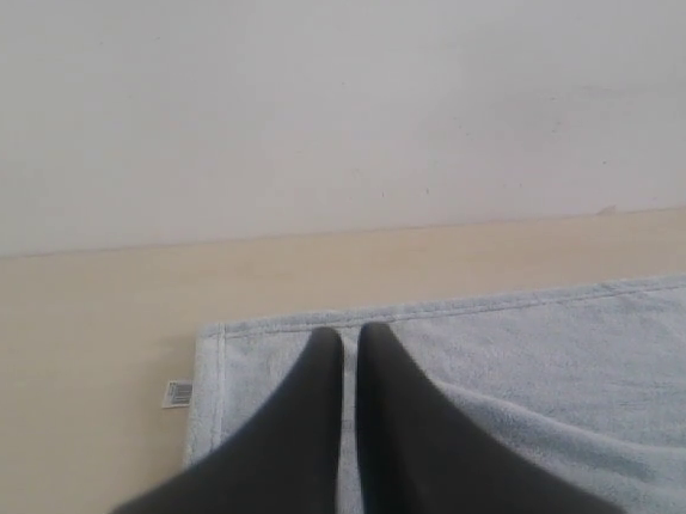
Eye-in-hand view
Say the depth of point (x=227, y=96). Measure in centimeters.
62.7 cm, roughly.
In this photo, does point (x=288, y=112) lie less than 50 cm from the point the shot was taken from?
no
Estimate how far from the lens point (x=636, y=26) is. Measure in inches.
24.1 in.
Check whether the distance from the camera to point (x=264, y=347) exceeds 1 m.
no
